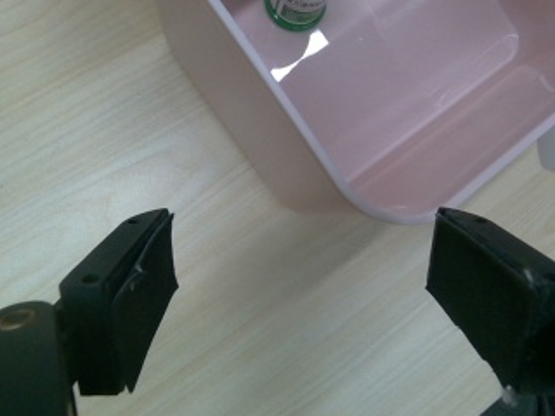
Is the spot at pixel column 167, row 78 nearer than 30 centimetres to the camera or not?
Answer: Yes.
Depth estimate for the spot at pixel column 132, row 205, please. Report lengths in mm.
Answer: 217 millimetres.
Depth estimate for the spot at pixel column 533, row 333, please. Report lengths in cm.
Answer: 6.9 centimetres.
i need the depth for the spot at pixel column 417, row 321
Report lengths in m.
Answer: 0.249 metres.
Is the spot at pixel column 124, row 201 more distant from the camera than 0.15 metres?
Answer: Yes.
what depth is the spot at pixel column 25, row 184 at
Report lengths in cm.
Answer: 20.6 centimetres.
